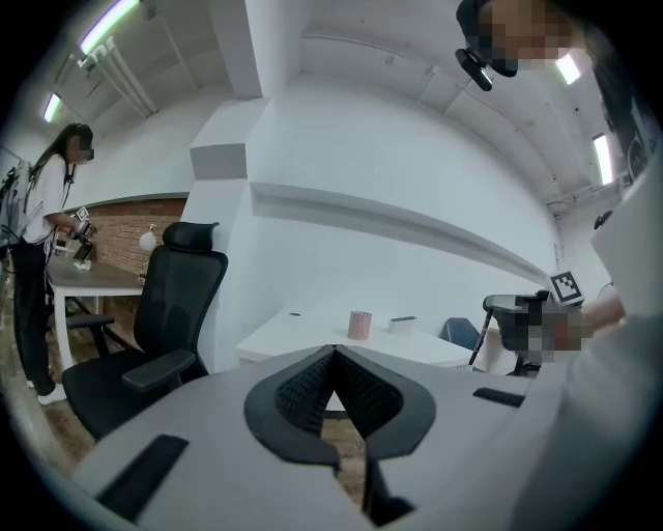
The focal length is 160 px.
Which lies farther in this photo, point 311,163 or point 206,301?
point 311,163

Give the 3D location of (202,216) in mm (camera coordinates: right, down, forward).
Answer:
(-765, -289, 750)

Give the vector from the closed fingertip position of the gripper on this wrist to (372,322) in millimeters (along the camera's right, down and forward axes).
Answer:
(251, 310, 836)

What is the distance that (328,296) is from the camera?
969 millimetres

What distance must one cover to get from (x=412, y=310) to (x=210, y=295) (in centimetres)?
120.4

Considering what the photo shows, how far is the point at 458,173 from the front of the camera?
1.044 m

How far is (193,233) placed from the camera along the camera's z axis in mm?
600

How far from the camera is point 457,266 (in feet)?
3.643

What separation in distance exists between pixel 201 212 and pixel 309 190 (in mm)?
672

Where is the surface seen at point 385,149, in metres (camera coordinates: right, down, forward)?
(0.400, -0.854, 0.972)

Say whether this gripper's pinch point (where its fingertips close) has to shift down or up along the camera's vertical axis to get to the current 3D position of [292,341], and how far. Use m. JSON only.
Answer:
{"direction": "down", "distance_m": 0.195}

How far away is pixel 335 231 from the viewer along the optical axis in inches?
40.23

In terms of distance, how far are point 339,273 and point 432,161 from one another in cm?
119.9

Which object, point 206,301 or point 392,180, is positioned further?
point 392,180

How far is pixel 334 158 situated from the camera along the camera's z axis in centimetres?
91.2

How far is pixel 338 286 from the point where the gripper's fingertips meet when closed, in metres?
0.877

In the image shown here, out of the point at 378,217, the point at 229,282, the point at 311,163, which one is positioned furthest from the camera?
the point at 378,217

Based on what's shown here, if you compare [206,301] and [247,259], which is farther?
[247,259]

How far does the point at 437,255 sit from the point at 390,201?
59.8 cm

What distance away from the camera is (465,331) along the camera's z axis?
38.34 inches

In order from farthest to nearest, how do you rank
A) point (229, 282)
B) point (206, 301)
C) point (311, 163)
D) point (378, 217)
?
point (378, 217) > point (311, 163) > point (229, 282) > point (206, 301)

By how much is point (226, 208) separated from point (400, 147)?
1.304 metres

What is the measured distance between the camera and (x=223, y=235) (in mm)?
750

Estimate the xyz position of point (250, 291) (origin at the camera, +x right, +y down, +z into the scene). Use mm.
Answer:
(-515, 170, 916)

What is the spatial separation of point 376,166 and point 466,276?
1174 mm

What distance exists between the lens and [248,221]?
915mm

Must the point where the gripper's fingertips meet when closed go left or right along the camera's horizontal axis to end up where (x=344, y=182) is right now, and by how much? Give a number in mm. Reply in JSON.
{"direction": "right", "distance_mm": 70}
